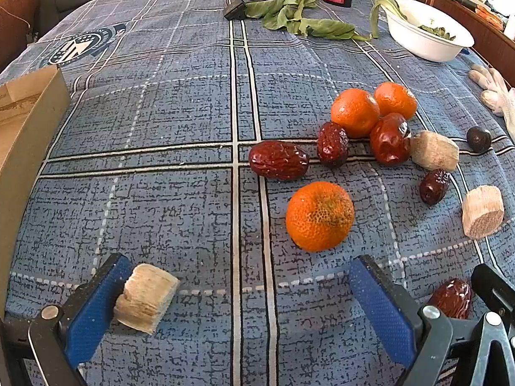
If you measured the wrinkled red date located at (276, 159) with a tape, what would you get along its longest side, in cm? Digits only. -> 3
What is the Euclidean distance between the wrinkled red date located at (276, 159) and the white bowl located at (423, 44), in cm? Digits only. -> 29
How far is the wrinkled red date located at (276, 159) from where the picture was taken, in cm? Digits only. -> 13
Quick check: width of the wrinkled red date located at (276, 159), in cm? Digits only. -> 2
